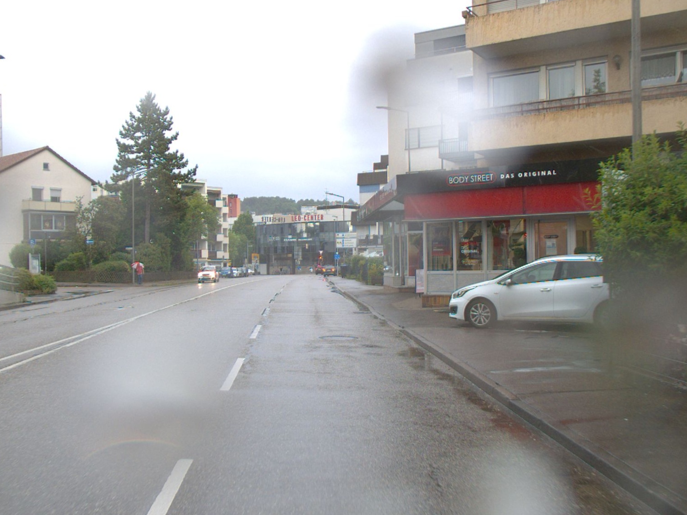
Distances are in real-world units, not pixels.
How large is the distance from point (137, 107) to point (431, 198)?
5316 centimetres

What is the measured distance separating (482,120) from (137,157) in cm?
5350

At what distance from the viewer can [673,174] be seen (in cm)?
919

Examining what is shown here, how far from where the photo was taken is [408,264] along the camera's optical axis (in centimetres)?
3069

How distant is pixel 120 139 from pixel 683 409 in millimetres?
66278

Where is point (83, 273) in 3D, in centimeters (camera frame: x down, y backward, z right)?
(119, -5551, -1980)

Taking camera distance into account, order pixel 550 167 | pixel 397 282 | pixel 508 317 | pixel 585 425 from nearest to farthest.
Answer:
1. pixel 585 425
2. pixel 508 317
3. pixel 550 167
4. pixel 397 282

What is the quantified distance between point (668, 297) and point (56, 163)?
221 feet

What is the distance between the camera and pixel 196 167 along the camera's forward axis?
6834 cm

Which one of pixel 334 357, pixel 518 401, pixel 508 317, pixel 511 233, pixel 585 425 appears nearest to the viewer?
pixel 585 425

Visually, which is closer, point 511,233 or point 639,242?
point 639,242

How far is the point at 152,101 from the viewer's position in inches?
2708

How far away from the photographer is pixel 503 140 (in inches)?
799

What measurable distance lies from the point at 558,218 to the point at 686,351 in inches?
502

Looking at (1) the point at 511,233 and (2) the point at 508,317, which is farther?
(1) the point at 511,233

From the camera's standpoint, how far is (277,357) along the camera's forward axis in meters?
11.8

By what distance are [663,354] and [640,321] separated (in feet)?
2.14

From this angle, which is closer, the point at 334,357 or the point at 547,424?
the point at 547,424

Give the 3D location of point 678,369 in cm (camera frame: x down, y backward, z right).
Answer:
(125, -878, 392)

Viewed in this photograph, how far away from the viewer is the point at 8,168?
6541 centimetres

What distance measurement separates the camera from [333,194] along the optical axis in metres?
77.6

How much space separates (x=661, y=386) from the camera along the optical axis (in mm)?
8194

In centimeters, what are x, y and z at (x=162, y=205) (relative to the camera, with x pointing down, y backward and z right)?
(-448, -6643, -1640)
